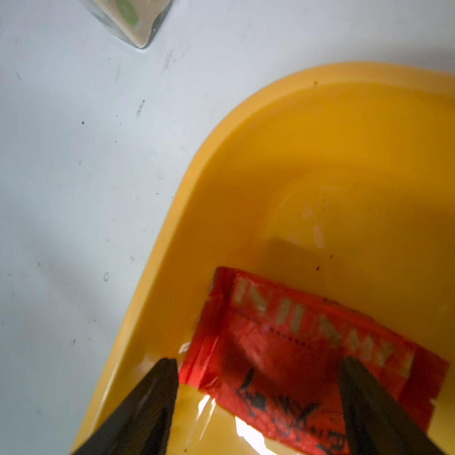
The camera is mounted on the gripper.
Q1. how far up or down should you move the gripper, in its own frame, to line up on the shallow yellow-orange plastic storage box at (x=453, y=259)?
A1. Shift 0.028 m up.

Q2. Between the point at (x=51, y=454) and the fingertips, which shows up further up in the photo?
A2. In the photo, the fingertips appear further up.

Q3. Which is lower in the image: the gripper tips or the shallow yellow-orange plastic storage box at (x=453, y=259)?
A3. In the image, the gripper tips appear lower than the shallow yellow-orange plastic storage box at (x=453, y=259).

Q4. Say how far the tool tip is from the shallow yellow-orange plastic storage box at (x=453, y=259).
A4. That's about 0.091 m.

